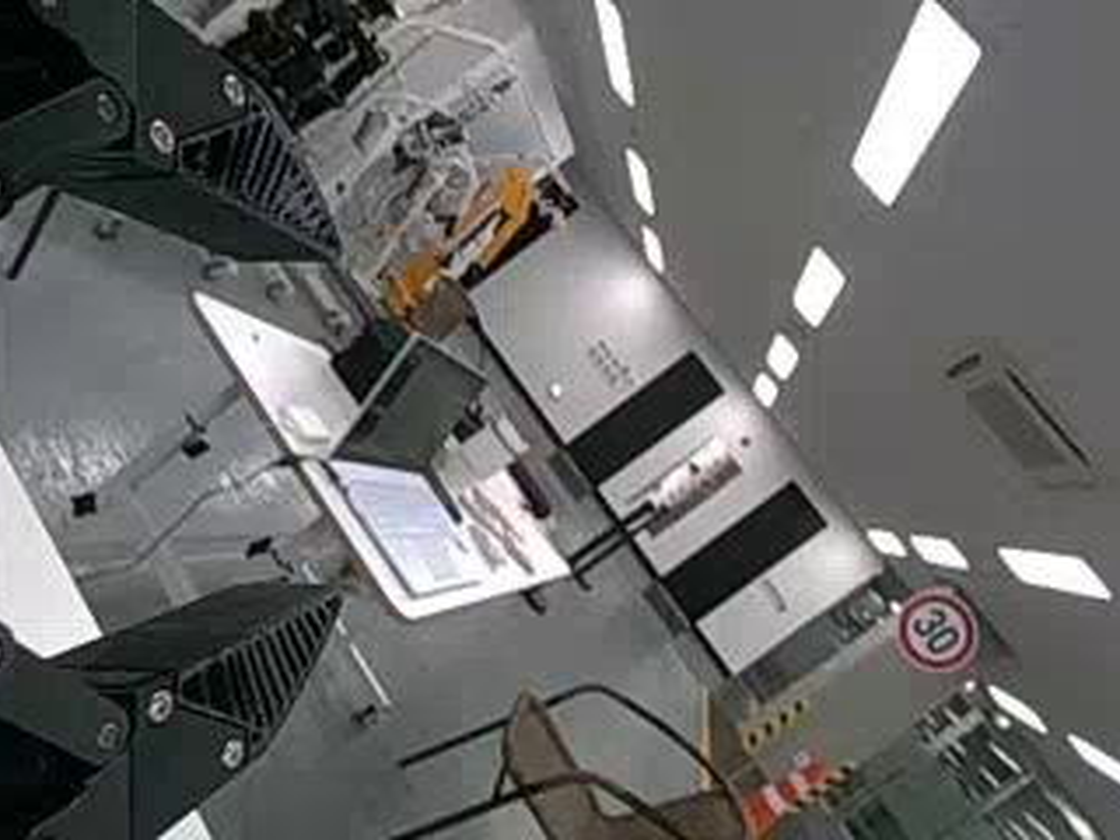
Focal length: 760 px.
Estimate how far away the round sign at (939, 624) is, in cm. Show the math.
True size ≈ 45.5 cm
Edge pixels: (939, 589), (939, 670)
Size in pixels = 670 − 589 = 81 px
Distance = focal length × true size ÷ size in pixels = 760 × 45.5 ÷ 81 = 426.9 cm
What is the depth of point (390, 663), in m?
2.513
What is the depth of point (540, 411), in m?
9.211
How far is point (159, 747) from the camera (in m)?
0.122
